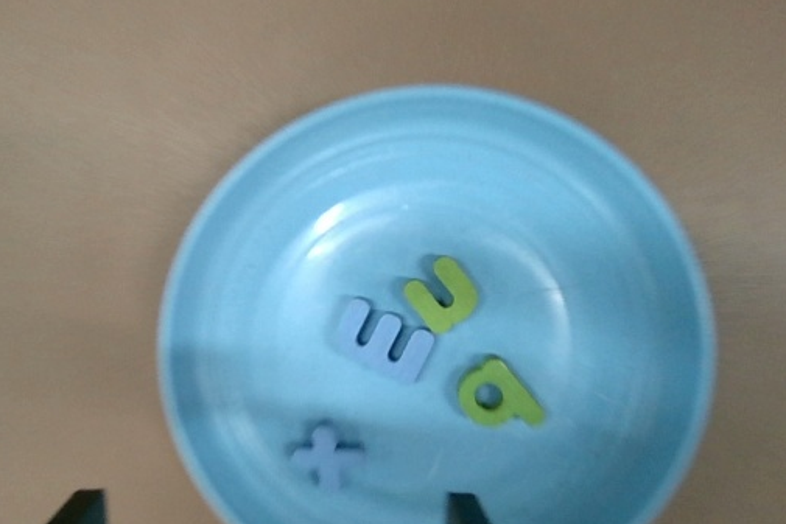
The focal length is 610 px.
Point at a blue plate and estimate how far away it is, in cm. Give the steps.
Position in the image: (618, 232)
Endpoints: (169, 418), (702, 276)
Apparent size = √((702 - 169)² + (418 - 276)²) = 552 px
True size ≈ 19.9 cm
Distance = focal length × true size / apparent size = 610 × 19.9 / 552 = 22.0 cm
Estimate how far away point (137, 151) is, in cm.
25.0
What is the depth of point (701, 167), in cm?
22.4
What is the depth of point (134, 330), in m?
0.26
